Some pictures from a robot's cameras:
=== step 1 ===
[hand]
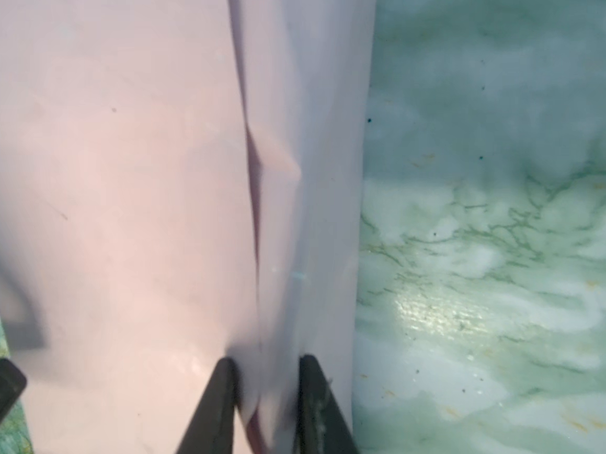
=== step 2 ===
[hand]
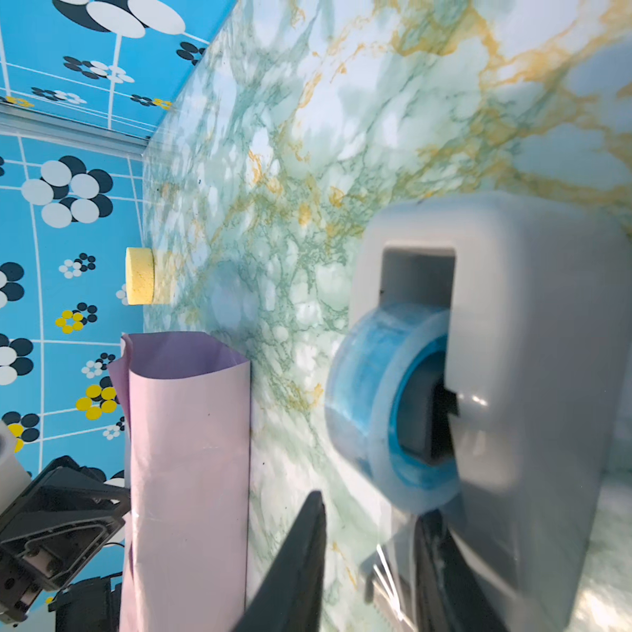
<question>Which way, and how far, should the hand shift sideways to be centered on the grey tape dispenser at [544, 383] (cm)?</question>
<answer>right 3.6</answer>
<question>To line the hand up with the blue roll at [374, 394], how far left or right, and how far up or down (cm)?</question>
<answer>right 0.3, up 4.0</answer>
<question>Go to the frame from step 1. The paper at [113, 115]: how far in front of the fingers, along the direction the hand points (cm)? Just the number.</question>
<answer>2.7</answer>
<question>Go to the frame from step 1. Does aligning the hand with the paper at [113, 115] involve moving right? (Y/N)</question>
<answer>N.</answer>
